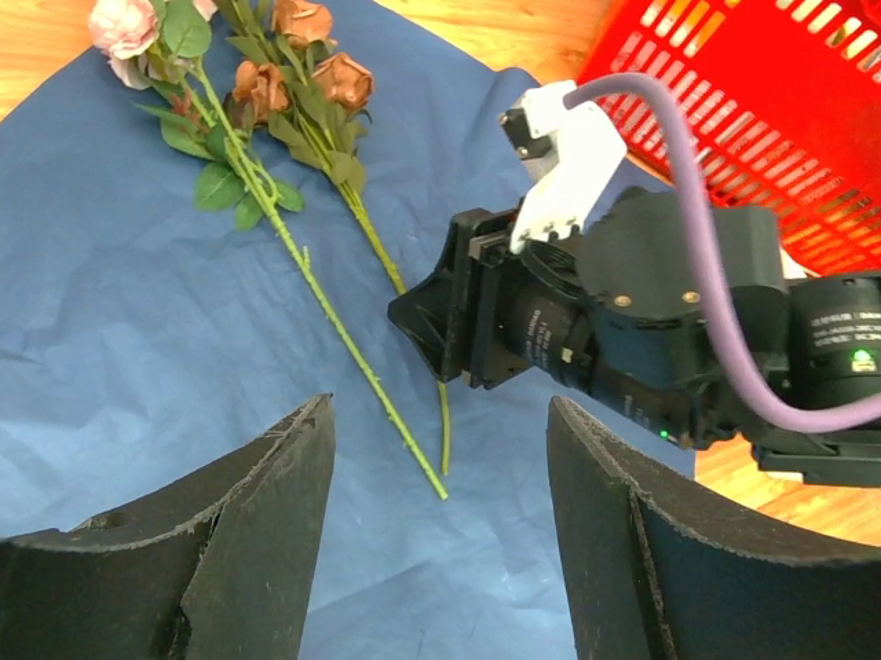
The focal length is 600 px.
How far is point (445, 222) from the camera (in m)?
0.47
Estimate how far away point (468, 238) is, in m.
0.30
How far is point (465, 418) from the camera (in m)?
0.41
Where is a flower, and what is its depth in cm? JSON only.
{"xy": [342, 79], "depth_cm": 44.2}
